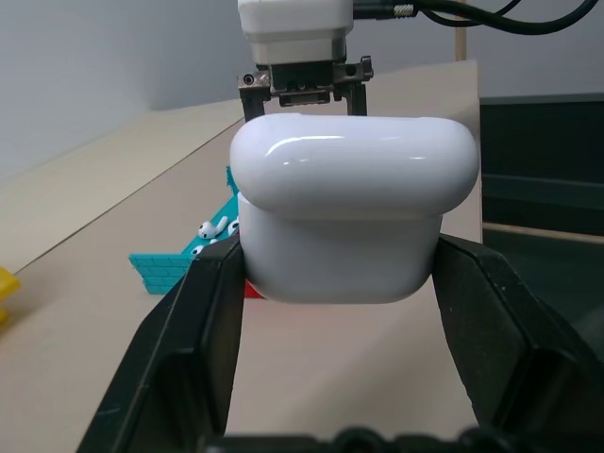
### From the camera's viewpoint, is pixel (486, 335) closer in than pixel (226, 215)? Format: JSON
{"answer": true}

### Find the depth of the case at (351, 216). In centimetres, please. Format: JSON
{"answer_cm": 7.4}

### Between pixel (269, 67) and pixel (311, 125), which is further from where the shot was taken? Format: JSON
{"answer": "pixel (269, 67)"}

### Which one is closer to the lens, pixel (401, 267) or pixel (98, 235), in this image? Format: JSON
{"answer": "pixel (401, 267)"}

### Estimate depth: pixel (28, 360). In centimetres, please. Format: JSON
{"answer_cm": 22.3}

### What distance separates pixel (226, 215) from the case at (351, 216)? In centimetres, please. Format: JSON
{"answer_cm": 25.9}

